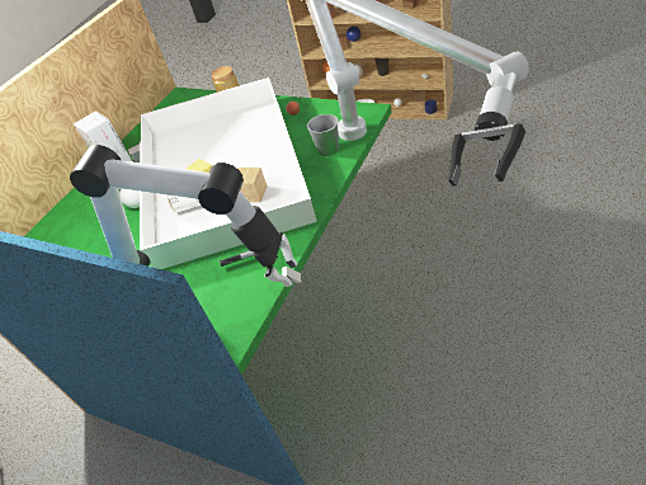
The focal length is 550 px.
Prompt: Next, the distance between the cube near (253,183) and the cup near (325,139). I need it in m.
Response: 0.2

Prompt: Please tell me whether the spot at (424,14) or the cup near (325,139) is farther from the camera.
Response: spot at (424,14)

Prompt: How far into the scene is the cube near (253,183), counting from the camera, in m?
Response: 1.4

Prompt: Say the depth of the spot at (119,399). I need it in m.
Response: 1.5

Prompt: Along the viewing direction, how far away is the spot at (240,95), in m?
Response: 1.7

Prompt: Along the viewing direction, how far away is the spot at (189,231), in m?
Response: 1.4

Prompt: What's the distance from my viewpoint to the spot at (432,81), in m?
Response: 2.5

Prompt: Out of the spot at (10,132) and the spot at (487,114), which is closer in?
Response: spot at (487,114)

